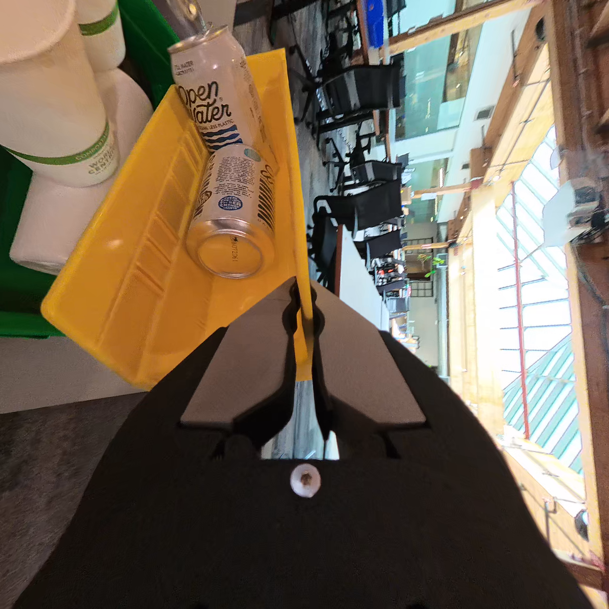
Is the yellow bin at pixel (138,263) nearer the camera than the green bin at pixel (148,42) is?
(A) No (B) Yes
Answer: (B)
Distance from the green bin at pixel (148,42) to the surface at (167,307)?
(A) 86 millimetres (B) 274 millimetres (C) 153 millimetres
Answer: (B)
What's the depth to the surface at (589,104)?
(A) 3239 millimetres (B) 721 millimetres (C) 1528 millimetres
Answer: (A)
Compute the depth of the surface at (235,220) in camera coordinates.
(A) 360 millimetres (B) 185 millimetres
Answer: (B)
